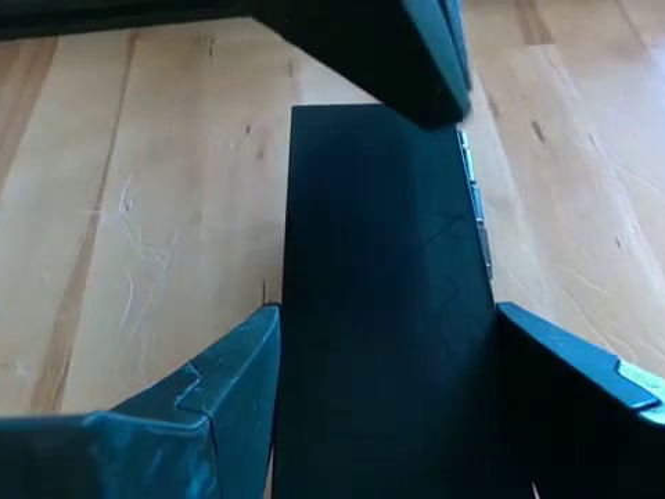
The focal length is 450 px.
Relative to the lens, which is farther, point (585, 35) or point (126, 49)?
point (126, 49)

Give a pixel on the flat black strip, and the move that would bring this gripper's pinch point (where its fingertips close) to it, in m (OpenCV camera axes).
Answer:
(380, 305), offset (-0.006, -0.007, -0.011)

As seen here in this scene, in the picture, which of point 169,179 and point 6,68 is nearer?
point 169,179

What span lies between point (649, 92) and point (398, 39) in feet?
0.594

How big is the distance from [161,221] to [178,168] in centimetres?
2.7

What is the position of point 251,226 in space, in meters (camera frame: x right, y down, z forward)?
(-0.032, -0.009, 0.182)

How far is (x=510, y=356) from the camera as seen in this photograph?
0.296 feet

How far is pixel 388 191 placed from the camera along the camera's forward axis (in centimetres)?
11.1

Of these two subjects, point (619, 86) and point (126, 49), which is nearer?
point (619, 86)

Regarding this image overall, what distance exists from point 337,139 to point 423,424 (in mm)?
75

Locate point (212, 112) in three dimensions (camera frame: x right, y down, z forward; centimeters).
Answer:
(-5.6, -6.4, 21.3)

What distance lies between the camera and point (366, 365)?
9.1 centimetres

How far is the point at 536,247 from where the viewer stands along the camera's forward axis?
0.546 feet

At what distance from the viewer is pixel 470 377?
8.8cm

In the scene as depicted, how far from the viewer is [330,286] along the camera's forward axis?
0.329 feet

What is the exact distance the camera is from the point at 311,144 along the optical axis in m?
0.122

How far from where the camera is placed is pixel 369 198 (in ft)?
0.364

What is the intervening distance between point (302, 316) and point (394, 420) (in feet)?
0.093
